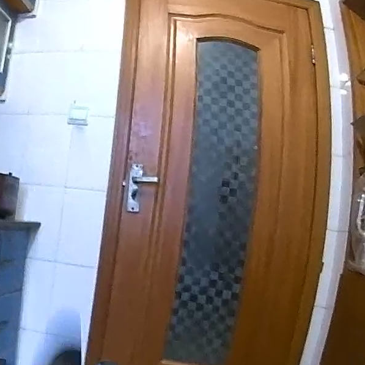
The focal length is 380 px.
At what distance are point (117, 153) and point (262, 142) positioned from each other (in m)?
0.566

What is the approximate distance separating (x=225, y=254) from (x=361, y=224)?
0.532 metres

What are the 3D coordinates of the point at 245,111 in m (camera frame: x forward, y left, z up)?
(1.484, -0.261, 0.284)

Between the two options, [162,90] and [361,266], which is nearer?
[361,266]

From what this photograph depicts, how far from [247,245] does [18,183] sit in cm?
89.6

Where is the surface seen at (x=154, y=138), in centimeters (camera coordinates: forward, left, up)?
(144.1, 9.9, 16.7)

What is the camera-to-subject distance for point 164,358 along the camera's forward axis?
4.394 ft

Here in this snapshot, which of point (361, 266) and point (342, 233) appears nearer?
point (361, 266)

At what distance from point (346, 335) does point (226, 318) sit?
477 millimetres

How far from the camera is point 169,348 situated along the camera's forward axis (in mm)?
1346

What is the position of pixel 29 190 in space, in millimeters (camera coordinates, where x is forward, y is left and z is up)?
(1420, 605, -21)

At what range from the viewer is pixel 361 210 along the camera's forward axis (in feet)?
4.024

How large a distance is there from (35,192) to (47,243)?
213 millimetres

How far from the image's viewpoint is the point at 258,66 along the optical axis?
150.9 cm

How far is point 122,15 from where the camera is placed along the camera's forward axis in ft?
5.034

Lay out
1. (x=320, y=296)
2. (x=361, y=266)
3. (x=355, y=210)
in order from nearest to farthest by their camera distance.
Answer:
(x=361, y=266) < (x=355, y=210) < (x=320, y=296)

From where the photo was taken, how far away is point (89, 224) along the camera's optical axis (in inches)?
55.55

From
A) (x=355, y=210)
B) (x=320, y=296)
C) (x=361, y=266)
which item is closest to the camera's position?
(x=361, y=266)

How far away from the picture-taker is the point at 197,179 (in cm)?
143.5

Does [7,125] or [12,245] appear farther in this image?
[7,125]

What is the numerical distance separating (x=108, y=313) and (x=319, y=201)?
37.04 inches

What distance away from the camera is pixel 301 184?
145.2 cm

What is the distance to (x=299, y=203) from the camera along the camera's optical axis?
56.79 inches
